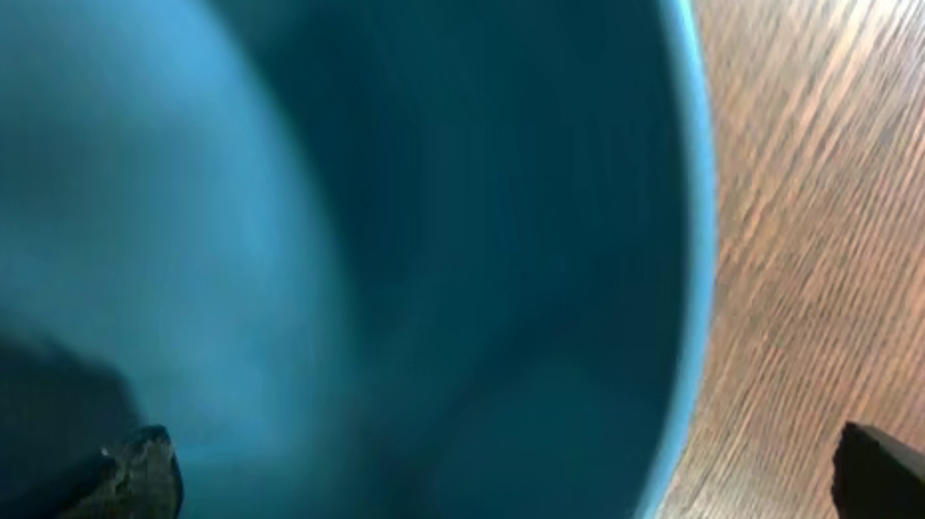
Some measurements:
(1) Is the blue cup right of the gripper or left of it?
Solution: left
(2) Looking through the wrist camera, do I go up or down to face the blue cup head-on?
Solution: up
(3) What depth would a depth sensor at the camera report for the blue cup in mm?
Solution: approximately 118 mm
